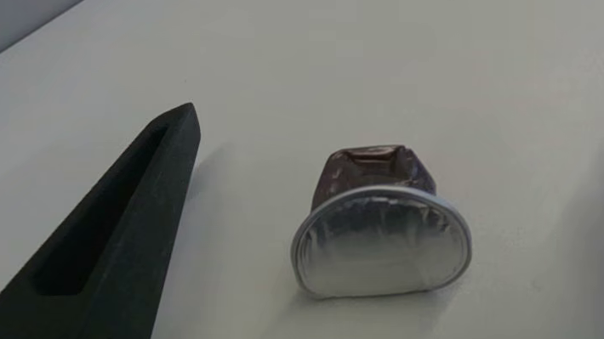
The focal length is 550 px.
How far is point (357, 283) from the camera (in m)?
0.115
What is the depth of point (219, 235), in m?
0.136
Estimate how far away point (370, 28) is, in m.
0.179
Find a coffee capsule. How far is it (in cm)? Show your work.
Position in the image: (380, 231)
Opposite edges: (299, 227), (460, 214)
Size in the image = sqrt((460 - 299)**2 + (227 - 214)**2) = 162 px
Real size ~ 3.1 cm
Depth = focal length * real size / size in the image = 550 * 3.1 / 162 = 10.5 cm
